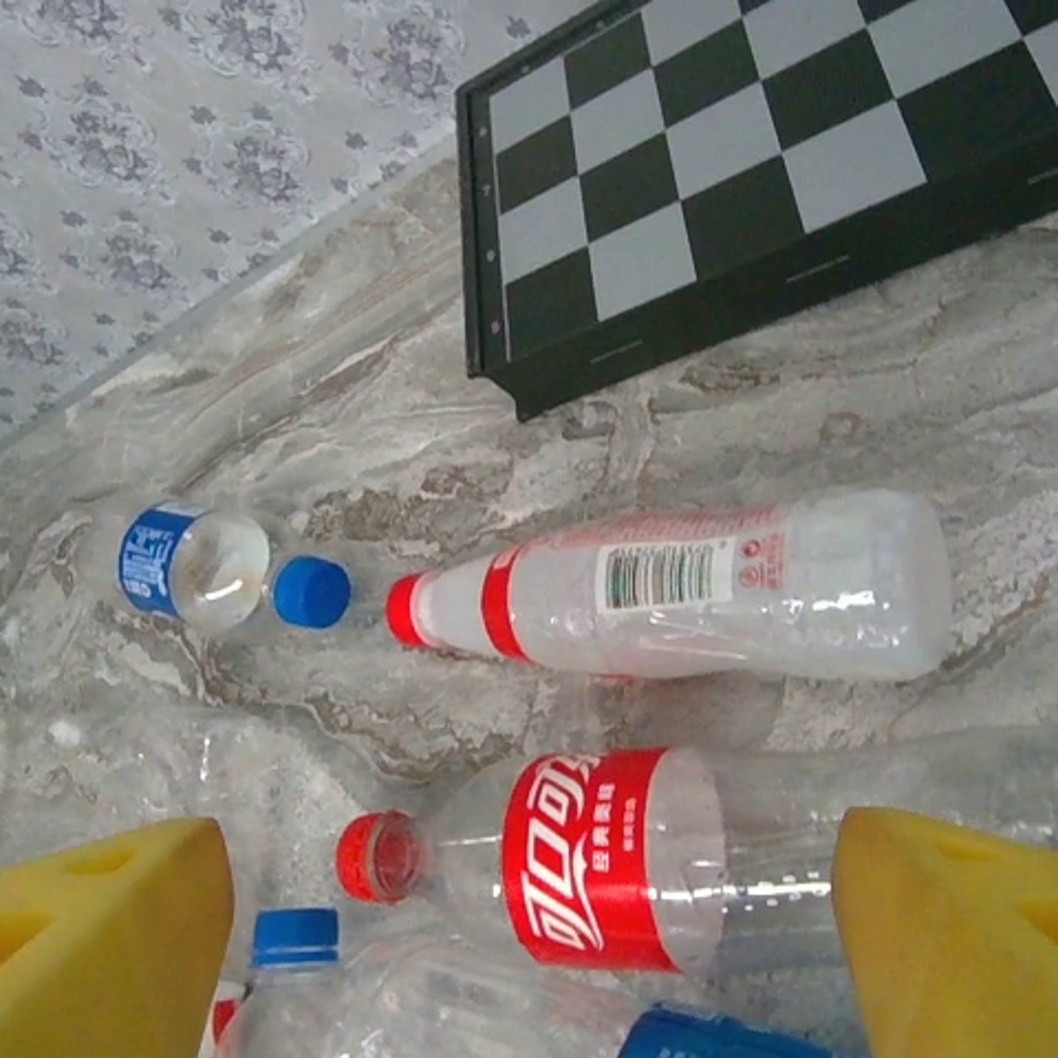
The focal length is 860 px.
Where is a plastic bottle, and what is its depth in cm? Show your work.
Pixel: (684, 860)
Endpoints: (748, 756), (761, 968)
Size in the image = sqrt((761 - 748)**2 + (968 - 756)**2) = 212 px
Real size ~ 5.4 cm
Depth = focal length * real size / size in the image = 860 * 5.4 / 212 = 21.9 cm
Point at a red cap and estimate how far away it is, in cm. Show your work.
Pixel: (375, 858)
Endpoints: (378, 814), (378, 902)
Size in the image = 902 - 814 = 88 px
Real size ~ 2.9 cm
Depth = focal length * real size / size in the image = 860 * 2.9 / 88 = 28.3 cm
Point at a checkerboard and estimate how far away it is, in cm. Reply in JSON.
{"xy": [675, 142], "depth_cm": 34.0}
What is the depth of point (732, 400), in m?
0.331
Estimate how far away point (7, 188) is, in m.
0.509
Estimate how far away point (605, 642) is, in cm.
27.0
